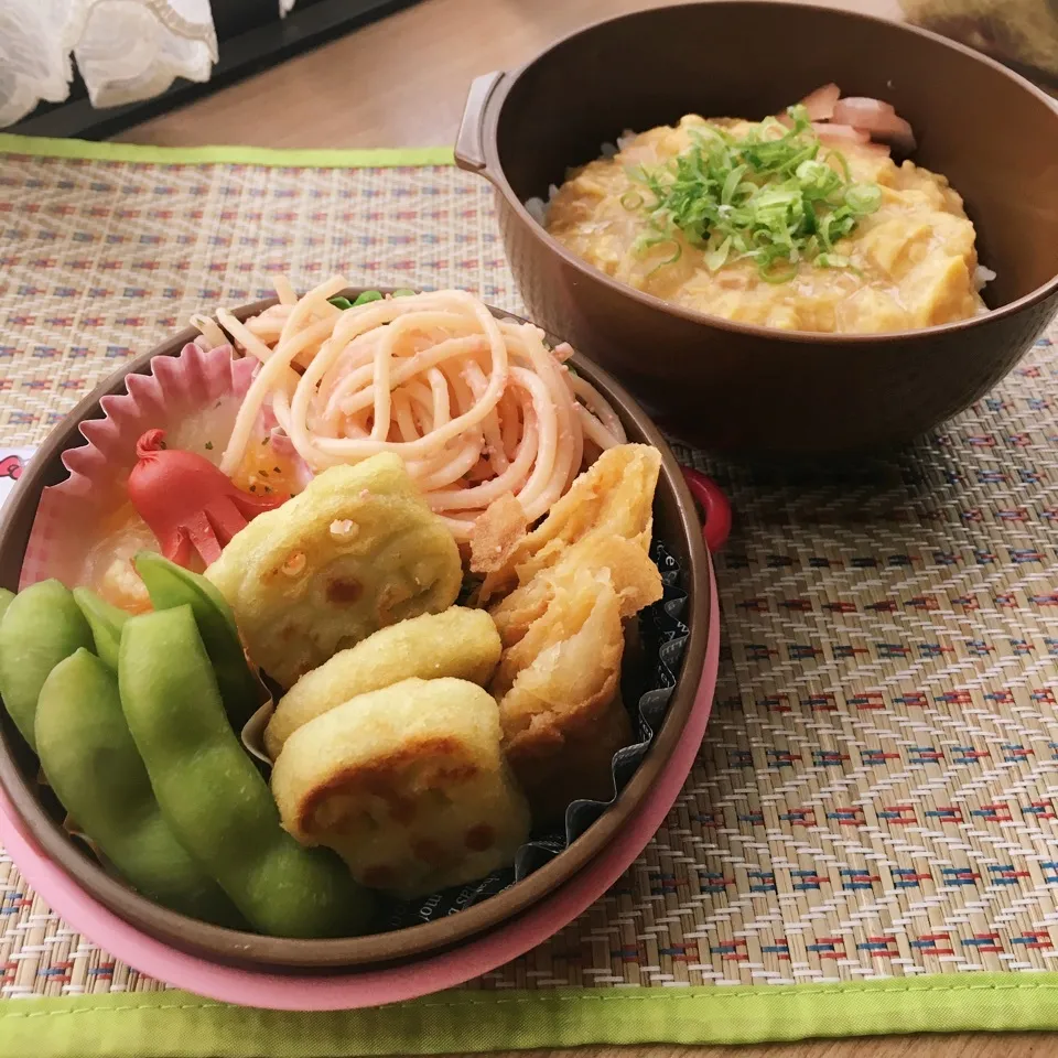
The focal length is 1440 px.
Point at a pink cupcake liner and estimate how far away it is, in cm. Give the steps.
Location: (116, 453)
Edge pixels: (19, 585), (226, 345)
Size in pixels = √((226 − 19)² + (585 − 345)²) = 317 px
Actual size ≈ 5.4 cm
Depth = focal length × actual size / size in pixels = 1440 × 5.4 / 317 = 24.5 cm
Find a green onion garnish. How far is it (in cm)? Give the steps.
Location: (755, 198)
Edge pixels: (623, 198), (881, 198)
Size in pixels = 881 − 623 = 258 px
Actual size ≈ 5.0 cm
Depth = focal length × actual size / size in pixels = 1440 × 5.0 / 258 = 27.9 cm
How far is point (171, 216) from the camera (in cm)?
33.9
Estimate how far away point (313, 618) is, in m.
0.22
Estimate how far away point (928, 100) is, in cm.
30.4
